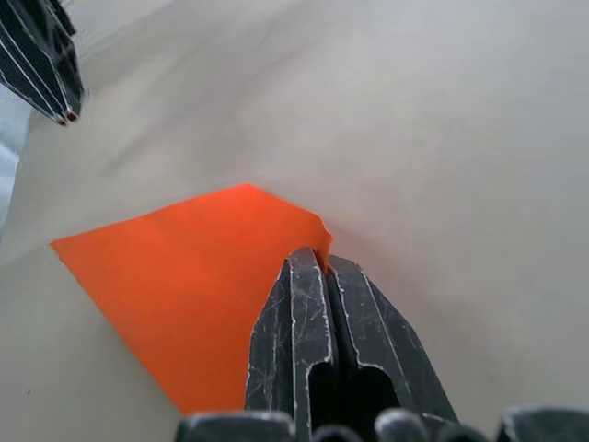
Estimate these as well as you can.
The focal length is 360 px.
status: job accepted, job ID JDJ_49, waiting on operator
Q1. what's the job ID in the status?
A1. The job ID is JDJ_49.

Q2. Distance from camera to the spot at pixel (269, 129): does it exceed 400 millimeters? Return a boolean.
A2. False

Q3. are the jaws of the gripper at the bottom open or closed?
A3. Closed

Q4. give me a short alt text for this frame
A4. A dark, scuffed gripper pinches the corner of a flat orange sheet on a pale surface.

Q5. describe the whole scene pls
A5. A dark gripper with worn edges is holding a bright orange sheet, either cloth or paper, by one corner. The sheet lies on a plain greyish-beige surface. Another dark tool tip, similar to a gripper finger, pokes in at the top left.

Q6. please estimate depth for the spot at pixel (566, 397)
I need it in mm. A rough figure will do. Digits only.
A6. 80

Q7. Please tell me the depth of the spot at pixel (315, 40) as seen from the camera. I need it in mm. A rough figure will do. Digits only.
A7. 181

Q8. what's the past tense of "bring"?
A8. Brought

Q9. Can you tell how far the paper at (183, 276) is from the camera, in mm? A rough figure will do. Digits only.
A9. 129

